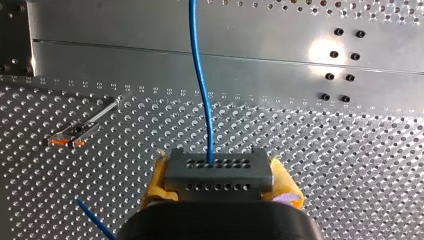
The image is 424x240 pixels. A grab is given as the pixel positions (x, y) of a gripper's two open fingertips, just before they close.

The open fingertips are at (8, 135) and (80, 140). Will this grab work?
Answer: No

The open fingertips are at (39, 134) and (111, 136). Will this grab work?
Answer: Yes

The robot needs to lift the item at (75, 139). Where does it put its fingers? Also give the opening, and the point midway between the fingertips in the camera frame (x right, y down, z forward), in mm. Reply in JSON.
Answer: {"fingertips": [[72, 158], [77, 107]], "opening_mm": 57, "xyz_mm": [-144, 6, 314]}

